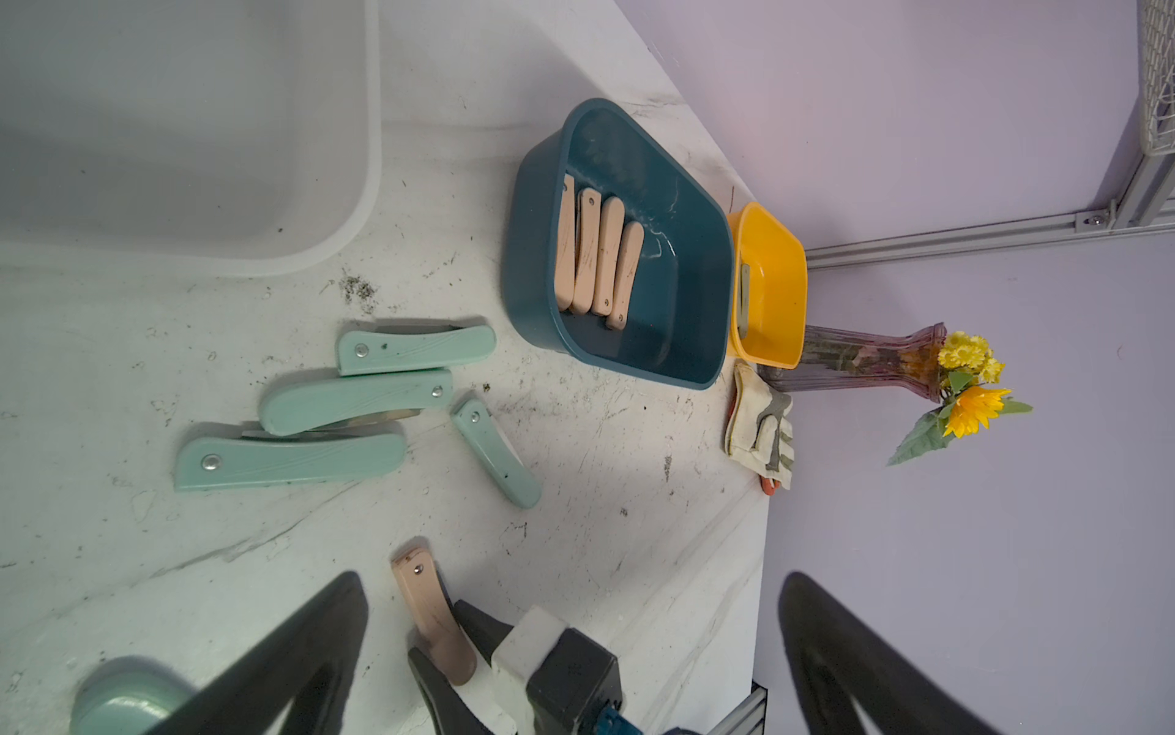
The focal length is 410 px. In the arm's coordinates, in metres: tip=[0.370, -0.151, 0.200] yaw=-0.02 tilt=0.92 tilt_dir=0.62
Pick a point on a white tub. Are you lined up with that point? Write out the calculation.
White tub: pixel (190, 120)
Going straight down, the gripper lands at: (335, 473)
Offset right in the image ≈ -0.058 m
Offset up in the image ≈ 0.149 m
Image right, in the arm's axes = (cos(yaw), sin(yaw)) = (cos(-0.02), sin(-0.02)) = (1.000, -0.020)
Image up, in the arm's axes = (-sin(yaw), cos(yaw)) = (0.020, 1.000)
Move = offset right * image right + offset up * image up = -0.058 * (1.000, -0.020) + 0.149 * (0.020, 1.000) = (-0.055, 0.150) m
Target = tip + move = (0.370, -0.151) + (-0.055, 0.150) = (0.315, -0.001) m
Distance to move = sqrt((-0.055)^2 + 0.150^2) = 0.160 m
Lined up (within 0.02 m)? 0.160 >= 0.02, so no
